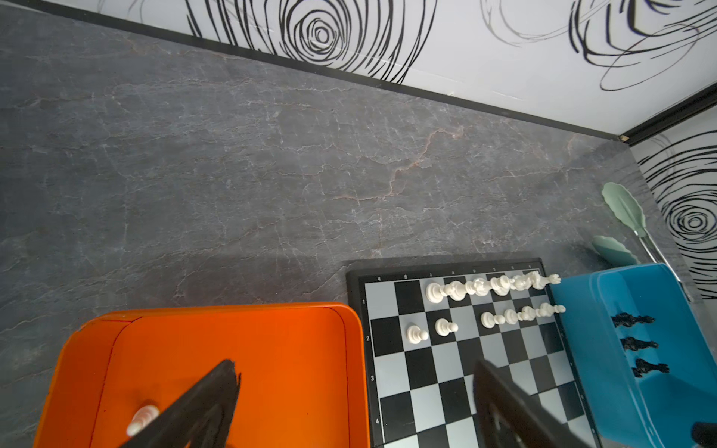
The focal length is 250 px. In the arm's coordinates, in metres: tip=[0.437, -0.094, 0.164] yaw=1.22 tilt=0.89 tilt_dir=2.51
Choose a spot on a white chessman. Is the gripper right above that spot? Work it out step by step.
White chessman: pixel (479, 286)
Where the gripper would land: (300, 351)
Gap right in the image: about 0.164 m
Gap up in the image: about 0.053 m
Image right, in the arm's axes = (cos(yaw), sin(yaw)) = (cos(1.22), sin(1.22)) = (0.344, 0.939)
Image up, in the arm's axes = (-sin(yaw), cos(yaw)) = (-0.939, 0.344)
Move = gap right * image right + gap up * image up = 0.164 * (0.344, 0.939) + 0.053 * (-0.939, 0.344) = (0.007, 0.172) m
New position = tip + move = (0.437, -0.094) + (0.007, 0.172) = (0.444, 0.078) m
Distance to move = sqrt(0.007^2 + 0.172^2) = 0.172 m
Lined up (within 0.02 m)? 0.172 >= 0.02, so no
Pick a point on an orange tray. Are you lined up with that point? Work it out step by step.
Orange tray: pixel (135, 357)
Where the gripper would land: (300, 351)
Gap right in the image: about -0.123 m
Gap up in the image: about -0.001 m
Image right, in the arm's axes = (cos(yaw), sin(yaw)) = (cos(1.22), sin(1.22)) = (0.344, 0.939)
Image up, in the arm's axes = (-sin(yaw), cos(yaw)) = (-0.939, 0.344)
Move = gap right * image right + gap up * image up = -0.123 * (0.344, 0.939) + (-0.001) * (-0.939, 0.344) = (-0.041, -0.116) m
New position = tip + move = (0.437, -0.094) + (-0.041, -0.116) = (0.396, -0.210) m
Distance to move = sqrt((-0.041)^2 + (-0.116)^2) = 0.123 m
Lined up (within 0.02 m)? 0.123 >= 0.02, so no
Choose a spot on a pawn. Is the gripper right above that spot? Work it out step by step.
Pawn: pixel (446, 327)
Where the gripper would land: (300, 351)
Gap right in the image: about 0.141 m
Gap up in the image: about 0.019 m
Image right, in the arm's axes = (cos(yaw), sin(yaw)) = (cos(1.22), sin(1.22)) = (0.344, 0.939)
Image up, in the arm's axes = (-sin(yaw), cos(yaw)) = (-0.939, 0.344)
Move = gap right * image right + gap up * image up = 0.141 * (0.344, 0.939) + 0.019 * (-0.939, 0.344) = (0.031, 0.139) m
New position = tip + move = (0.437, -0.094) + (0.031, 0.139) = (0.468, 0.045) m
Distance to move = sqrt(0.031^2 + 0.139^2) = 0.142 m
Lined up (within 0.02 m)? 0.142 >= 0.02, so no
